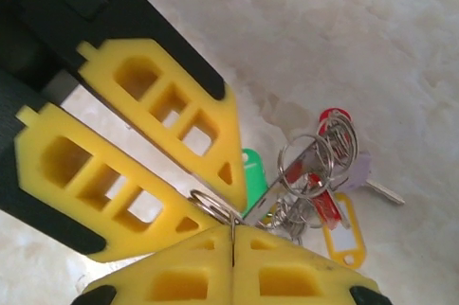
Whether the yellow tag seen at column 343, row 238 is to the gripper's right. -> Yes.
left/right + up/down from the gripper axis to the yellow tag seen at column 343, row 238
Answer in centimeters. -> right 7.1, down 10.8
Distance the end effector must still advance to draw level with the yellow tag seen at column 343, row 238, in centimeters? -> 10.7
